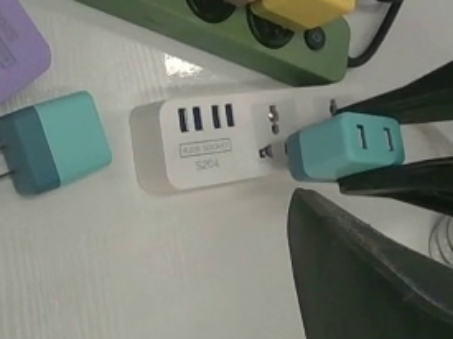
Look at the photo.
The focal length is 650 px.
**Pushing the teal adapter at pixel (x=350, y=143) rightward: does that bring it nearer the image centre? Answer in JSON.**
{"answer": "no"}

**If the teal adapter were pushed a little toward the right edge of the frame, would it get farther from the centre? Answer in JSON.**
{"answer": "yes"}

